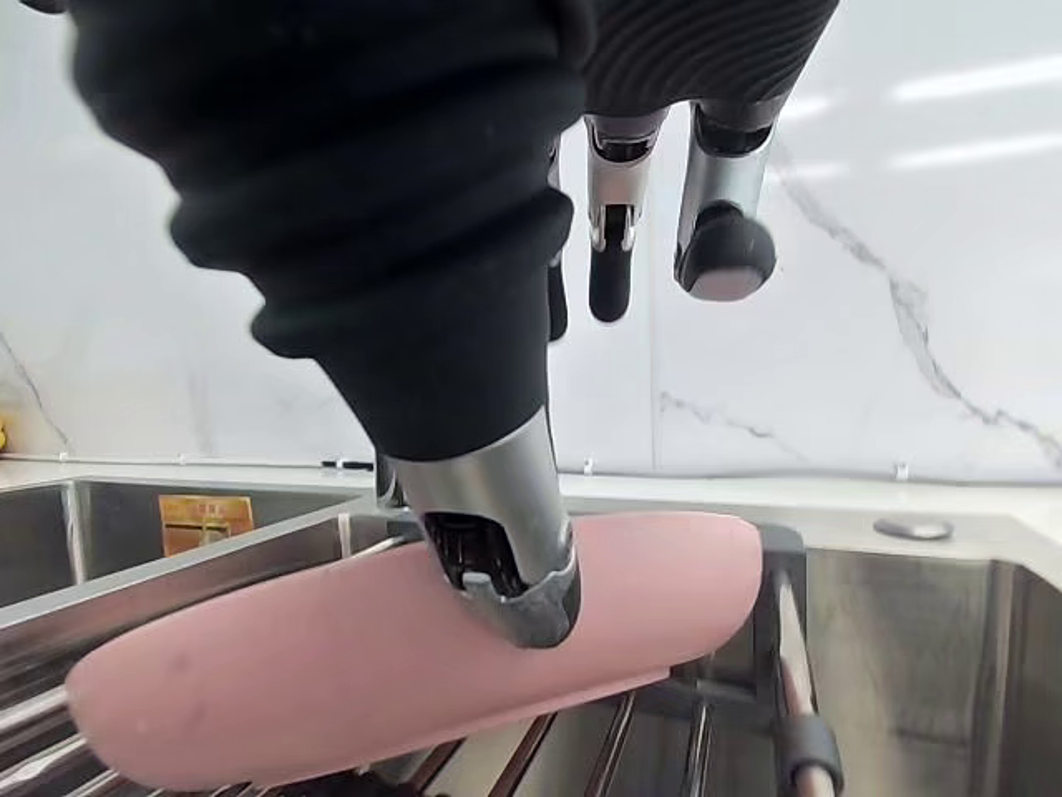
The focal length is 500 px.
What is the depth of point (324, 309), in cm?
5.1
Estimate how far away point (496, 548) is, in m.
0.08
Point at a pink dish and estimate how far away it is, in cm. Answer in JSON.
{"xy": [352, 663], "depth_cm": 9.6}
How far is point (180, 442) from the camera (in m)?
0.63
